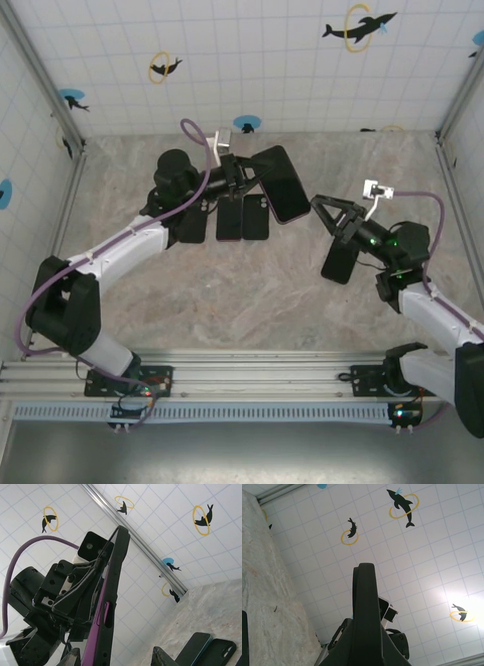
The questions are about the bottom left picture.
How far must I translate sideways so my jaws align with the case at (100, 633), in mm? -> Left: 10 mm.
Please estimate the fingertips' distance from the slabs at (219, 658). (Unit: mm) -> 438 mm.
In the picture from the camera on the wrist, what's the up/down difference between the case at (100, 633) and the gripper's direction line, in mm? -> Up: 1 mm.
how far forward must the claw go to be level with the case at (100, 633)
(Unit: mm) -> 17 mm.
